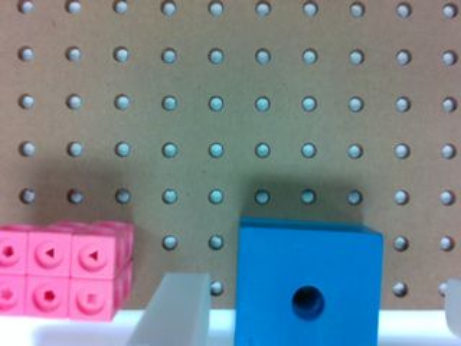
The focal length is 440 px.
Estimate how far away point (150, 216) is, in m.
0.23
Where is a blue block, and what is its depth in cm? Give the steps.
Position in the image: (310, 277)
Edge pixels: (238, 282), (379, 288)
Size in the image = sqrt((379 - 238)**2 + (288 - 282)**2) = 141 px
True size ~ 6.5 cm
Depth = focal length * true size / size in the image = 440 * 6.5 / 141 = 20.3 cm
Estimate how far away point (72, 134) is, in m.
0.23
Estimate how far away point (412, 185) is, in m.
0.24
